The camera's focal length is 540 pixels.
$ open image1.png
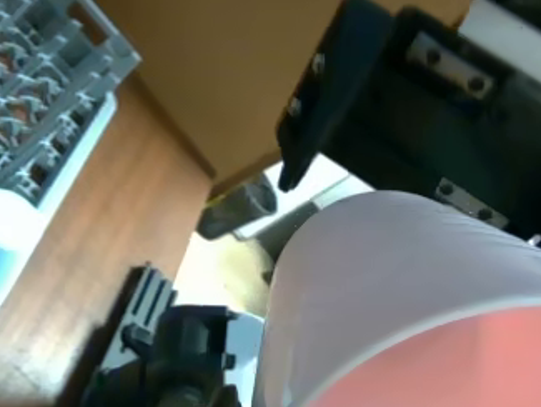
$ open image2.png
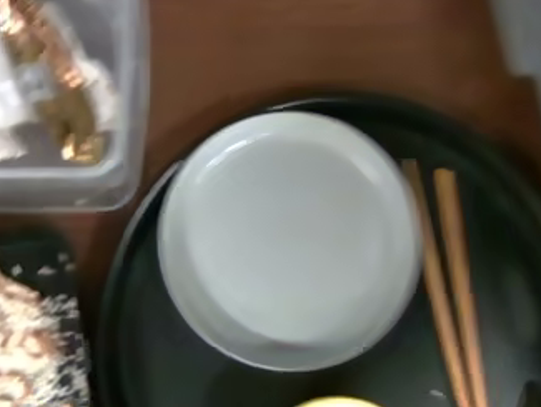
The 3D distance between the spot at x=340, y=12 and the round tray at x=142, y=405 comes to 34.2 cm.
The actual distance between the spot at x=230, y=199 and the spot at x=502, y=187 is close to 21.2 cm.
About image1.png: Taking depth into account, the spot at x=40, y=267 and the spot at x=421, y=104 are 45.7 cm apart.
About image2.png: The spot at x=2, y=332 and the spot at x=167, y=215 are 14.2 cm apart.
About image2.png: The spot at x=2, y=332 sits 37.2 cm from the camera.
